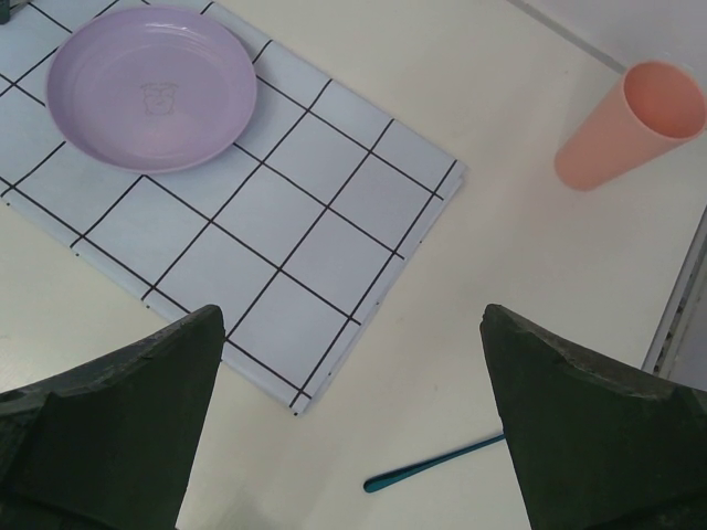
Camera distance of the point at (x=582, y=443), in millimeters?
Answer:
The point at (x=582, y=443) sits about 85 mm away.
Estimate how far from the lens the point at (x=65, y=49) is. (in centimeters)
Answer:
Somewhere near 42.3 cm.
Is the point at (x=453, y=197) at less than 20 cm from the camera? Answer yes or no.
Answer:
No.
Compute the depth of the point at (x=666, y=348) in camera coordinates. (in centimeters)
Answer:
It's about 48.6 cm away.
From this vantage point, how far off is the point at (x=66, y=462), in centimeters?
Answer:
I'd say 6.8 cm.
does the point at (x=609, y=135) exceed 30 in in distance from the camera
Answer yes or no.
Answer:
No.
